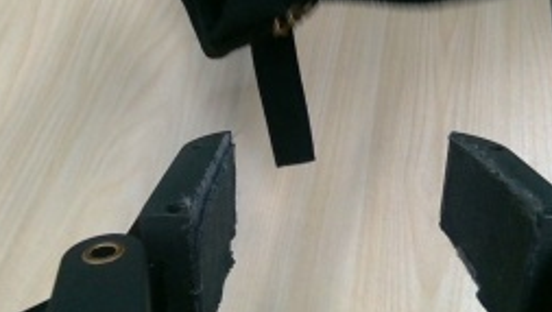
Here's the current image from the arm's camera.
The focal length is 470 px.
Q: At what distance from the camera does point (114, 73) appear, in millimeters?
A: 309
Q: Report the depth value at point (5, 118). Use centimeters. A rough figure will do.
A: 30
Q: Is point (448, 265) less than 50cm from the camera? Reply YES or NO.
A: YES
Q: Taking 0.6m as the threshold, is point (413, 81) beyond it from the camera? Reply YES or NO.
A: NO
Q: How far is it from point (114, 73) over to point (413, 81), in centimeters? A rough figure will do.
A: 19
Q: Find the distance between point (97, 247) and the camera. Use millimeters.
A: 72
